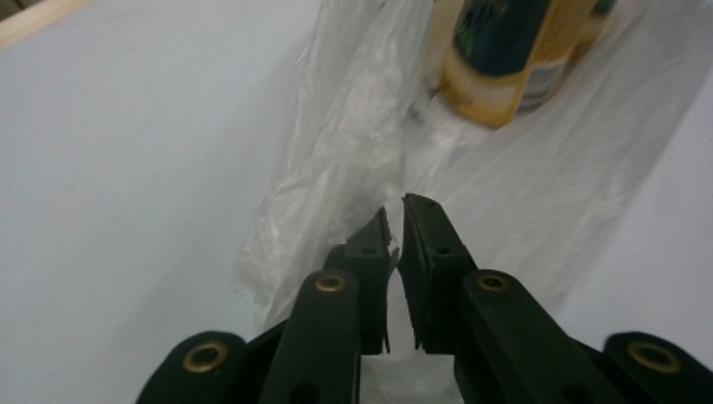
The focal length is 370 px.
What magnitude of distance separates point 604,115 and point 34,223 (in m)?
0.29

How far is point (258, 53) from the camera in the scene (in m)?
0.23

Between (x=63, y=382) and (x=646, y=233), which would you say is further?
(x=646, y=233)

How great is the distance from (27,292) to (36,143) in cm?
8.4

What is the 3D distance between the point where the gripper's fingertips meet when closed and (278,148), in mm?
97

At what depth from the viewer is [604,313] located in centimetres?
14.8

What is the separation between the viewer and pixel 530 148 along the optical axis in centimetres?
18.7

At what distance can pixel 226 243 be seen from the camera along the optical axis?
0.537 feet

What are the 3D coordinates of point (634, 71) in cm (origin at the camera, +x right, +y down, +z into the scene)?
(16.4, -7.7, 21.4)

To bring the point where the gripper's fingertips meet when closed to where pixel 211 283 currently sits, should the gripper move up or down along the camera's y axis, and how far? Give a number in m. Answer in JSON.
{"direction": "down", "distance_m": 0.027}

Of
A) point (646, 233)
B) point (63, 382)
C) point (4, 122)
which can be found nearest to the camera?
point (63, 382)

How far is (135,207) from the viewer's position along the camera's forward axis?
0.564 ft

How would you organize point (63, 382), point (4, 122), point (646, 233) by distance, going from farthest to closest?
point (4, 122), point (646, 233), point (63, 382)

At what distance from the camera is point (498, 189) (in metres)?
0.18

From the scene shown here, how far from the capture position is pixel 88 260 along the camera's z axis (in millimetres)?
159

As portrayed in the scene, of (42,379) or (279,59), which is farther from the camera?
(279,59)

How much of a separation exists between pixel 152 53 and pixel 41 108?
0.223 ft

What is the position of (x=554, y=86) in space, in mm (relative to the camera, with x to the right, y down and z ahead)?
(97, -57, 178)

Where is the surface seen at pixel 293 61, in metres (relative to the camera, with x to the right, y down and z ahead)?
(-0.039, -0.086, 0.222)

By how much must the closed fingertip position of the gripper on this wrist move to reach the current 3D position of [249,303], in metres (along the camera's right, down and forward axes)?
(-0.053, 0.034, 0.036)

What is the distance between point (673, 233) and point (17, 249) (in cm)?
29.5

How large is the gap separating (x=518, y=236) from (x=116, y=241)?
0.18m

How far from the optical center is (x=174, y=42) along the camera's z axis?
0.758ft

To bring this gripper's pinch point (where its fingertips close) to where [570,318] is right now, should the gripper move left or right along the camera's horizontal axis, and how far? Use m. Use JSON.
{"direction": "right", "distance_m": 0.077}

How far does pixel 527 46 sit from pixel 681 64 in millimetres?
144

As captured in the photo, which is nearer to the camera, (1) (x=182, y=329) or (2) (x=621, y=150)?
(1) (x=182, y=329)

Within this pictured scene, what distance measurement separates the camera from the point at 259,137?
0.19m
